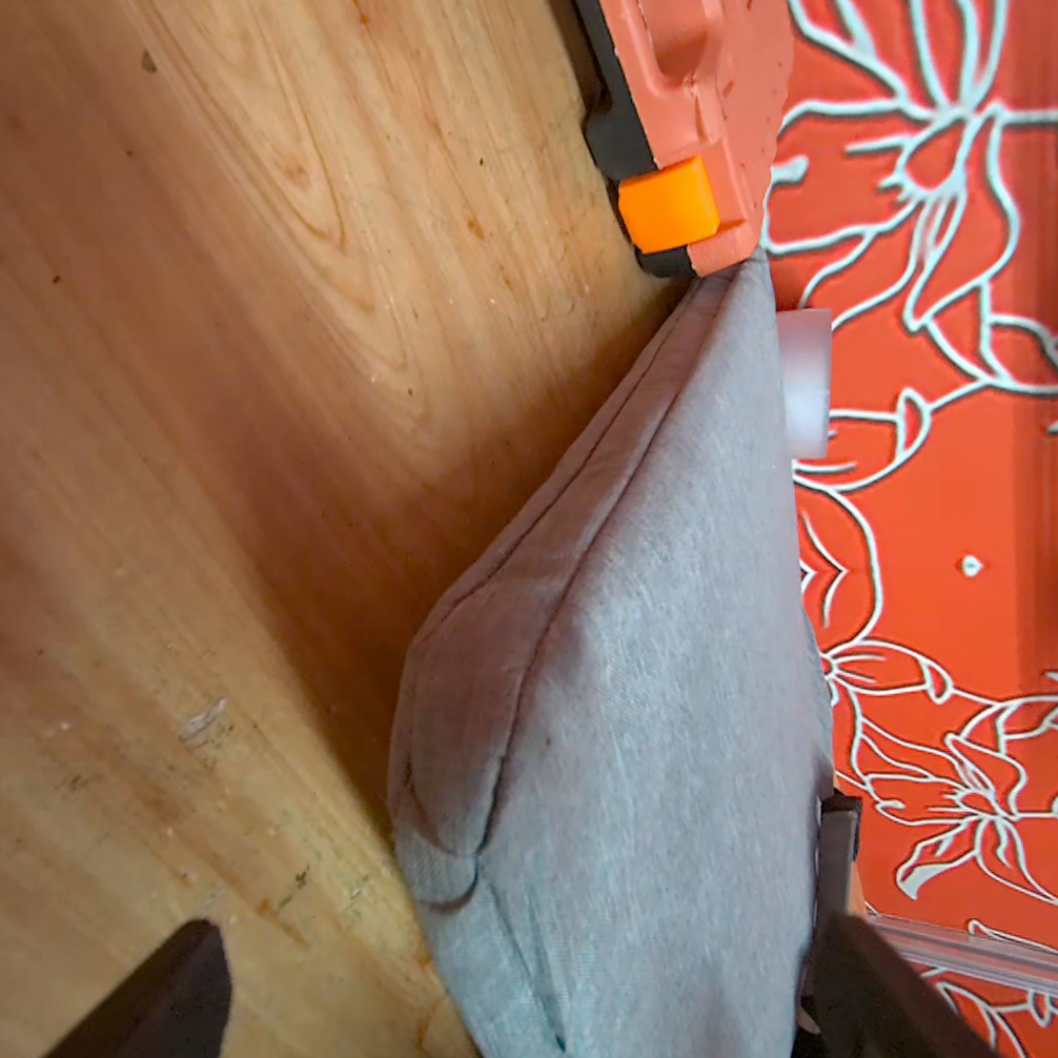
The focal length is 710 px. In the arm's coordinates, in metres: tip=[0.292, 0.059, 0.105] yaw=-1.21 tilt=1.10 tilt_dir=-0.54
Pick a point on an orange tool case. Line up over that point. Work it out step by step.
Orange tool case: at (685, 75)
Where the gripper would land: (147, 852)
Gap right in the picture ≈ 0.172 m
Gap up in the picture ≈ 0.251 m
Picture right, in the arm's axes = (cos(yaw), sin(yaw)) = (cos(-1.21), sin(-1.21)) = (0.353, -0.936)
Picture up, in the arm's axes = (-sin(yaw), cos(yaw)) = (0.936, 0.353)
Move = gap right × picture right + gap up × picture up = 0.172 × (0.353, -0.936) + 0.251 × (0.936, 0.353) = (0.296, -0.072) m
Target = tip + move = (0.292, 0.059) + (0.296, -0.072) = (0.588, -0.013) m
Length of the move = √(0.296² + (-0.072)²) = 0.305 m
Lined up already (within 0.02 m)? 0.305 ≥ 0.02, so no
